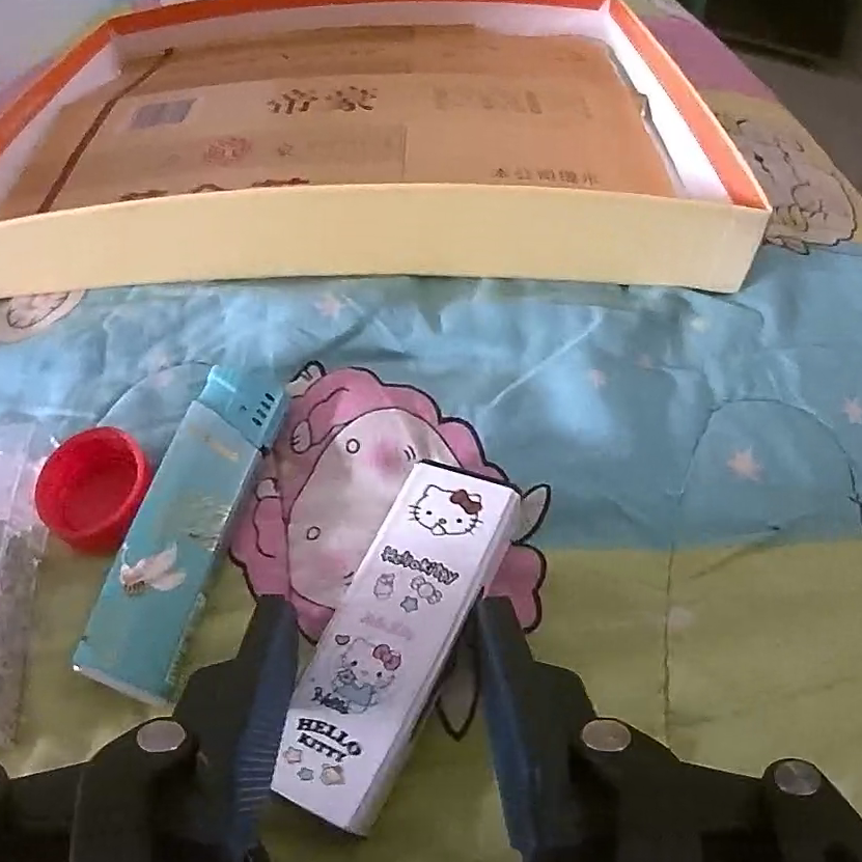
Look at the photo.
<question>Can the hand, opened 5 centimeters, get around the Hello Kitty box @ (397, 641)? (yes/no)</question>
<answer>yes</answer>
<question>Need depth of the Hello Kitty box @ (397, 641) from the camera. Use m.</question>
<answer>0.119 meters, roughly.</answer>
